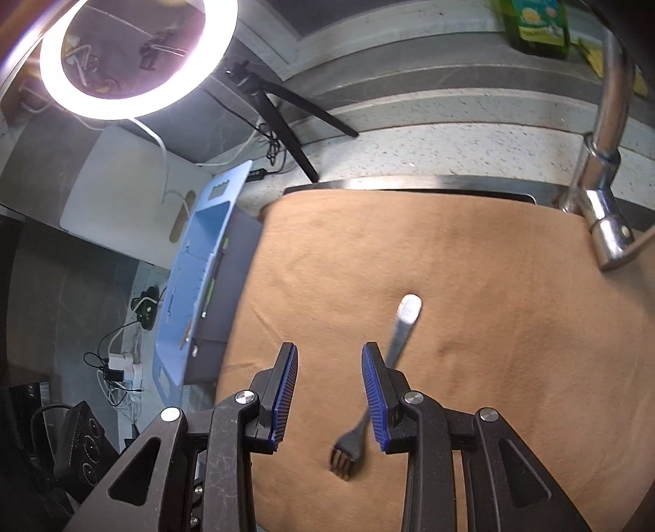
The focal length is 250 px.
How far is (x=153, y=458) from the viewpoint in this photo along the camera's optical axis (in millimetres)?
48

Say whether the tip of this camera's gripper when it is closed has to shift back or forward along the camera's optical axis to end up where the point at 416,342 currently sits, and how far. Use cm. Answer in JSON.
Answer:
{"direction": "forward", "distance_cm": 5.5}

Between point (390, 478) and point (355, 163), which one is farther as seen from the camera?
point (355, 163)

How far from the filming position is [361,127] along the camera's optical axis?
32.5 centimetres

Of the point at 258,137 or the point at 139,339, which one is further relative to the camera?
the point at 139,339

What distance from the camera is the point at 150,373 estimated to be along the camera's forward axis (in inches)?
21.85

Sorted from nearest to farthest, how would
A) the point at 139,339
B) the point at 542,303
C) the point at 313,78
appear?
1. the point at 542,303
2. the point at 313,78
3. the point at 139,339

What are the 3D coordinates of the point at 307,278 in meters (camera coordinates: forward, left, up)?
(0.261, 0.022, 0.007)

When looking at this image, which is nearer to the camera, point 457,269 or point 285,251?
point 457,269

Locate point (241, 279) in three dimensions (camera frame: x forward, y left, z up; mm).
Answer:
(328, 118, 7)

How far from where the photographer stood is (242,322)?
29.8 cm

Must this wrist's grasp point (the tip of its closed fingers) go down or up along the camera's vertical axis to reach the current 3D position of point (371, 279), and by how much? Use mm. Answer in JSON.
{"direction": "up", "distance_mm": 41}

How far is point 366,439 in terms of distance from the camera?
18.1 centimetres

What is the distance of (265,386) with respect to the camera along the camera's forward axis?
0.09 m

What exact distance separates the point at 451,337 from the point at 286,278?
0.593 feet

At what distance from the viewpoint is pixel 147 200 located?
1.552 feet

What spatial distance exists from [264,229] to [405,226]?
0.19 m

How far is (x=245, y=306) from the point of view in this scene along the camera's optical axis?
0.30 metres

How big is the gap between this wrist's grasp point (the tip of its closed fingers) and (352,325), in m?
0.09

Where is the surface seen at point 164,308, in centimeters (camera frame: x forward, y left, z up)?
(38.8, 29.8, -4.3)

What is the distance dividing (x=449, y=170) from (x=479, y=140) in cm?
6.5

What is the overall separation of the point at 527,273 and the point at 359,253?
14.9 cm

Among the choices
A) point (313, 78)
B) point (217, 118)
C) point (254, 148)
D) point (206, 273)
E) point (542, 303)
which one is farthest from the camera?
point (254, 148)

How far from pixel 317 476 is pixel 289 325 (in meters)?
0.16

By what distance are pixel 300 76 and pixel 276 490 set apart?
62.0 cm

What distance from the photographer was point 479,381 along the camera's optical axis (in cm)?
14.7

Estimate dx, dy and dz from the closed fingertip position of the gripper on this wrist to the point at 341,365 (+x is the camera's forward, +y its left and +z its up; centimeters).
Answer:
(8.6, -1.0, -3.4)
